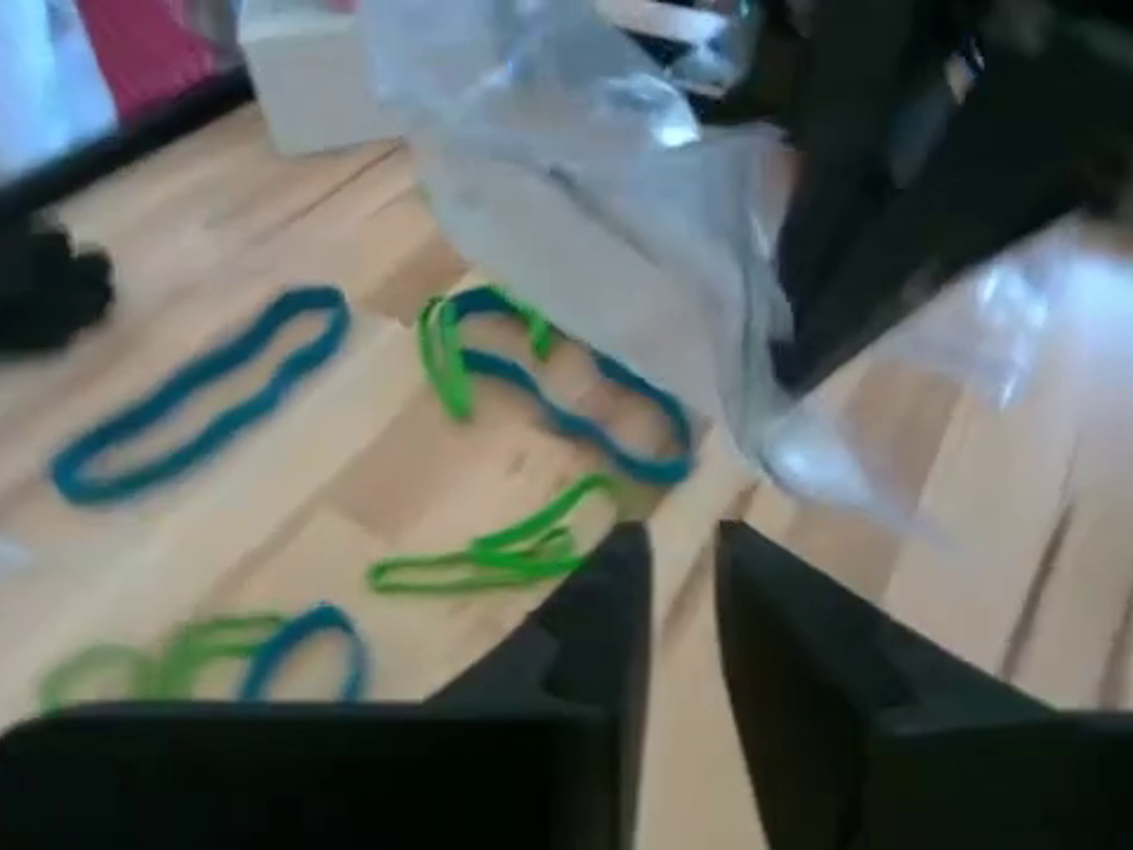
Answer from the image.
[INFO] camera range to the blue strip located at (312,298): 41.1 cm
